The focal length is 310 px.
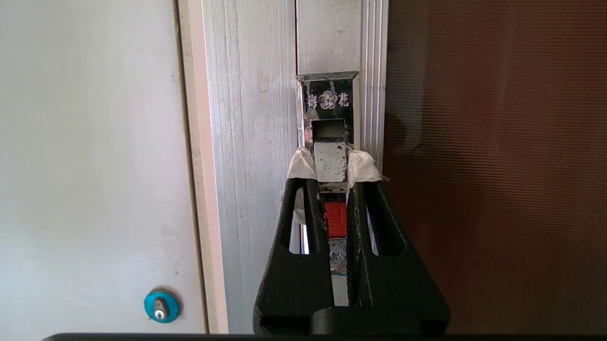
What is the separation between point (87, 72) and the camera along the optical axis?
32.3 cm

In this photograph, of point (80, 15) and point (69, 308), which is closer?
point (80, 15)

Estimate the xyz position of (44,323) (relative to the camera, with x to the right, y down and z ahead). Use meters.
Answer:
(-0.356, 0.207, 0.412)

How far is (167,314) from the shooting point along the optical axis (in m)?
0.384

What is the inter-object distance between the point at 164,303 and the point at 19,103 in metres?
0.286

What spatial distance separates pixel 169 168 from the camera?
33.9 cm

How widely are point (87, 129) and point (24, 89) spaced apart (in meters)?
0.079

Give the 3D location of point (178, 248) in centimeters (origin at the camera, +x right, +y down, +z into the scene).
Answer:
(-15.3, 9.3, 36.6)

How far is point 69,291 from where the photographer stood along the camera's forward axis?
397 millimetres

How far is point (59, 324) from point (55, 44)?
362 mm

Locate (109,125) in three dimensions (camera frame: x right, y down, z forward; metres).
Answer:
(-0.218, -0.052, 0.336)

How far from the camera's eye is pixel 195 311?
0.388 meters

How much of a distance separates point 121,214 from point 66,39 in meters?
0.198

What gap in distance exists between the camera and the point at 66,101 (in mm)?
333

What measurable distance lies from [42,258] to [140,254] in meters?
0.135

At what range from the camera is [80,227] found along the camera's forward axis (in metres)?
0.372

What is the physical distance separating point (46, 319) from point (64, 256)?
4.23 inches

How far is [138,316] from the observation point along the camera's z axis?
1.307 feet

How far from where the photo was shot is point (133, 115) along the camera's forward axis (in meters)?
0.331
